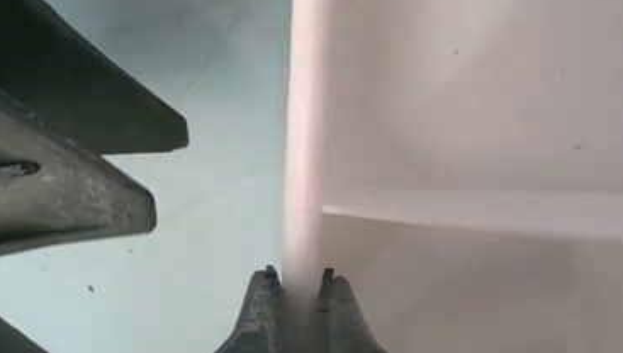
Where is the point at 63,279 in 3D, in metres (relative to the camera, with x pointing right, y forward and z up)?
(-0.125, 0.367, -0.052)

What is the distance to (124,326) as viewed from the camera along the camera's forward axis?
370 millimetres

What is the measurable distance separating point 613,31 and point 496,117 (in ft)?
0.124

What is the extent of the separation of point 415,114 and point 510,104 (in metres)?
0.025

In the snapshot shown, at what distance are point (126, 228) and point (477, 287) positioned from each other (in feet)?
0.328

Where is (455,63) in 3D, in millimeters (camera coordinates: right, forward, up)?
(38, 195, 30)

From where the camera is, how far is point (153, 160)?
35.8cm

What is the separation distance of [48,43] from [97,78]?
0.88 inches

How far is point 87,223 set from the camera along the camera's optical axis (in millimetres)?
208

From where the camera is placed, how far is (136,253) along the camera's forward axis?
0.364 meters

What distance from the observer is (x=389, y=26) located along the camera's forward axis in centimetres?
19.5

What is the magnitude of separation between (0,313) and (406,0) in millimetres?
279

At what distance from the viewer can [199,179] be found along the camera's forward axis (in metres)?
0.359

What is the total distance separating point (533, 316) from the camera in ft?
0.653

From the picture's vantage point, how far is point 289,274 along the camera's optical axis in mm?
134

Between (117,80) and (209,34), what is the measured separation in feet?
0.234

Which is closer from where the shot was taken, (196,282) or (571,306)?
(571,306)

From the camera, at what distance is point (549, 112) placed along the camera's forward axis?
195 mm

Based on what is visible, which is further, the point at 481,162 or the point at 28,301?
the point at 28,301

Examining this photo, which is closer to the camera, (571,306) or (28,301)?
(571,306)

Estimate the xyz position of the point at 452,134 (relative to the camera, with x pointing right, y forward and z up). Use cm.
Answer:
(3.8, 19.7, 1.1)
